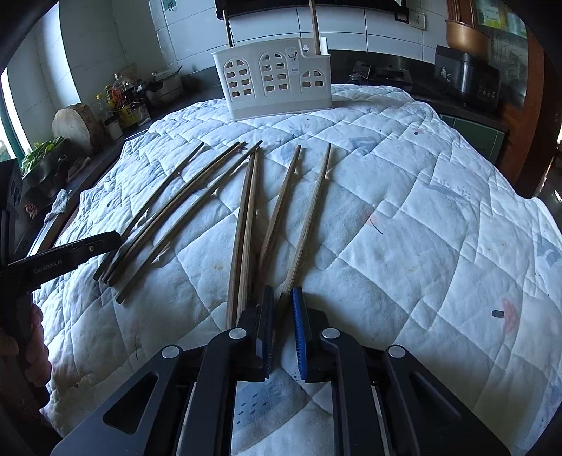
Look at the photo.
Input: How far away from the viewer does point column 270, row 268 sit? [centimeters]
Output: 14.5
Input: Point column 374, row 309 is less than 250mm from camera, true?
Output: Yep.
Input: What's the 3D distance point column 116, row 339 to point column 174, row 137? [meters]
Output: 0.389
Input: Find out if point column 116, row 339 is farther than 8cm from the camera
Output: Yep.
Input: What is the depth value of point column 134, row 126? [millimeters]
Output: 695
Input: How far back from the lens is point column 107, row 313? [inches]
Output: 5.3
